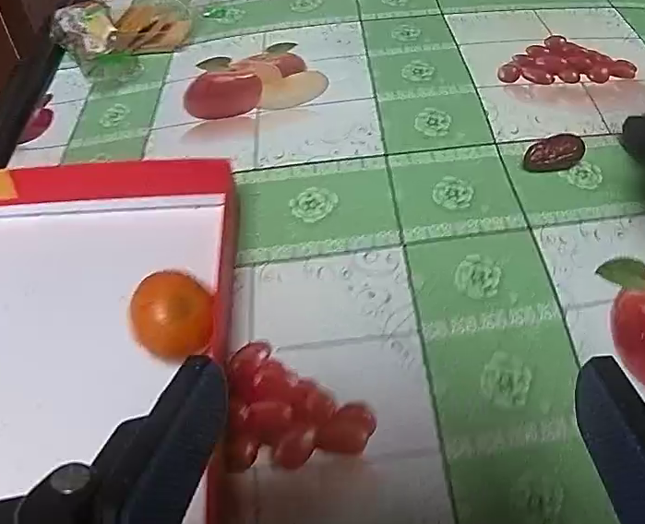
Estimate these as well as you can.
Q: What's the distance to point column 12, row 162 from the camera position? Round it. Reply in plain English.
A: Estimated at 32 cm.
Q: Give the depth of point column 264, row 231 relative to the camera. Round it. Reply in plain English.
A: 26 cm.
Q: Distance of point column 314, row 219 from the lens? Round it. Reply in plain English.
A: 26 cm, roughly.
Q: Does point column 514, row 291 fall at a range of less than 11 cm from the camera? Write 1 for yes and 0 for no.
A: 0
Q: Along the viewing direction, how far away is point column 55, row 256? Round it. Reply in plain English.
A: About 26 cm.
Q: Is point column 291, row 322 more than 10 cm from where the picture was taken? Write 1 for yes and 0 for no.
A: 1
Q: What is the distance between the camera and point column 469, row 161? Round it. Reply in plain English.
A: Approximately 27 cm.
